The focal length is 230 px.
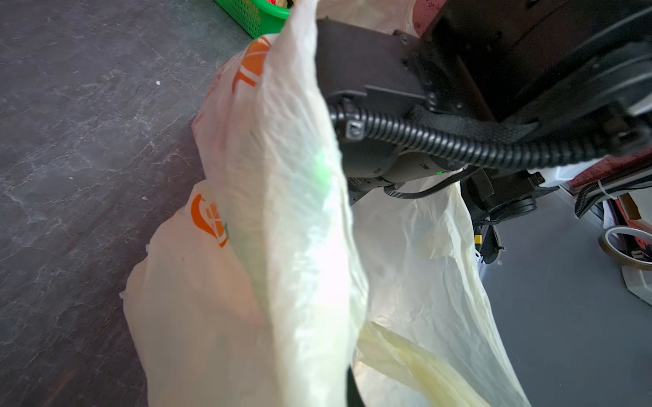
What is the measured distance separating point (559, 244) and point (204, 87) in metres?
0.712

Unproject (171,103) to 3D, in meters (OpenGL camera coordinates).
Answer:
(-0.226, 0.137, -0.342)

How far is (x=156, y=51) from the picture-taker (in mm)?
371

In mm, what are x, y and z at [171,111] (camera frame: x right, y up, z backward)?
(-224, 124, -336)

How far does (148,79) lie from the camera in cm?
34.7

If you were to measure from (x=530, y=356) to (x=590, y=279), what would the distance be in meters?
0.234

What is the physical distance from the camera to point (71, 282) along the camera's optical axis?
23.1cm

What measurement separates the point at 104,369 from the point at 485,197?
1.443ft

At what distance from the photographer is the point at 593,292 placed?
425 mm

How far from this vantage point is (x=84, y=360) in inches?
8.35

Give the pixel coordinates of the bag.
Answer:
(300,247)

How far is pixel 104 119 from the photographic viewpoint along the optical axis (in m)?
0.305

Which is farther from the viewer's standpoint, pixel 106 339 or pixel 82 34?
pixel 82 34

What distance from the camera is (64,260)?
23.6cm

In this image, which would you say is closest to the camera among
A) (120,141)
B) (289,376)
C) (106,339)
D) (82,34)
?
(289,376)

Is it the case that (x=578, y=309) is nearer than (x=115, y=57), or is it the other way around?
(x=115, y=57)

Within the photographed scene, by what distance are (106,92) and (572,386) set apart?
78.4cm

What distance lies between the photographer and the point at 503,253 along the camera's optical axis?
40.6cm
